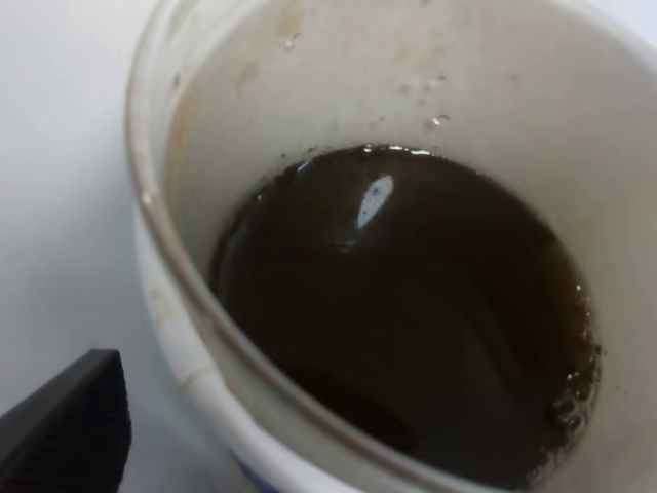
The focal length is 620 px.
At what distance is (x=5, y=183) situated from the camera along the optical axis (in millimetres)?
149

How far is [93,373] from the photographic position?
0.104 metres

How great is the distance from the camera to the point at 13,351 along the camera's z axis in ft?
0.417

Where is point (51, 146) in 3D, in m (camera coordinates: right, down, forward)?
(-0.070, -0.025, 0.158)

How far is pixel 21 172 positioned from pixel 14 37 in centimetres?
4.8

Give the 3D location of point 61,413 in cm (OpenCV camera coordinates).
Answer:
(-3.9, 2.4, 9.1)

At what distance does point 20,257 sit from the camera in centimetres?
14.0

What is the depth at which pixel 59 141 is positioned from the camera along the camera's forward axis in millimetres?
160

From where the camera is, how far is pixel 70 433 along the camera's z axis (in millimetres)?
87

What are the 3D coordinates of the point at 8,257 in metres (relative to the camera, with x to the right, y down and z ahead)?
(-0.071, 0.002, 0.138)

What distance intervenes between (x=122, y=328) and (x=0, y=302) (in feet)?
0.082

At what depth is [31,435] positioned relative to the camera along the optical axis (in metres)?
0.085

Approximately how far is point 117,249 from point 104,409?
0.058 meters

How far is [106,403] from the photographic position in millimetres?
97

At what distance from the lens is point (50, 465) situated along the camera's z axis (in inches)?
3.14

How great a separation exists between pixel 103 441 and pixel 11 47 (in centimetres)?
12.6
